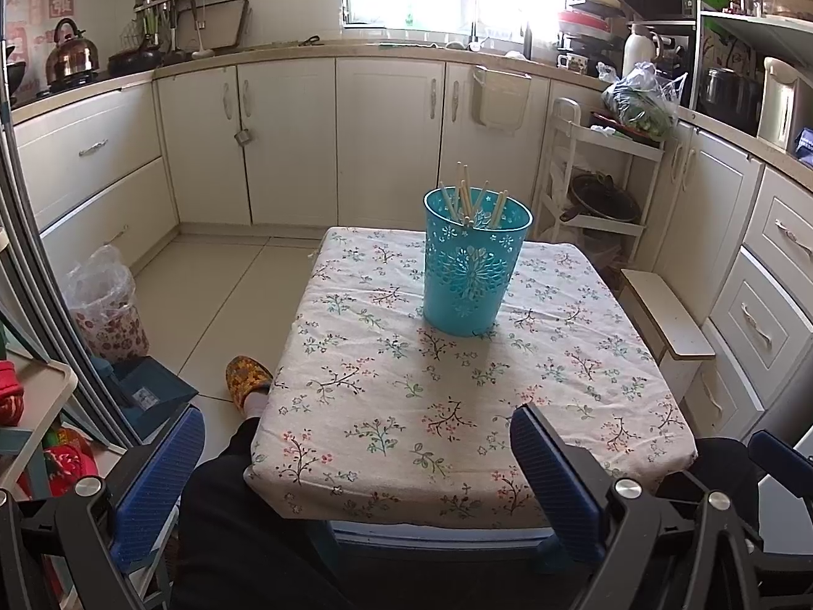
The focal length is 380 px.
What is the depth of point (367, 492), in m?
0.302
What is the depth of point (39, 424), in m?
0.245
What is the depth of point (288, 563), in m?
0.250
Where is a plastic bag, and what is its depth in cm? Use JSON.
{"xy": [108, 301], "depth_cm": 83.0}
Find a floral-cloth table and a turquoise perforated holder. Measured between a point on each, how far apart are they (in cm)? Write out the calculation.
Floral-cloth table: at (389, 393), depth ≈ 39.7 cm
Turquoise perforated holder: at (472, 270), depth ≈ 40.6 cm
Difference in the image plane ≈ 16.2 cm
Depth difference = 40.6 - 39.7 = 0.9 cm
Straight-line distance = √(difference in the image plane² + depth difference²) = √(16.2² + 0.9²) = 16.2 cm
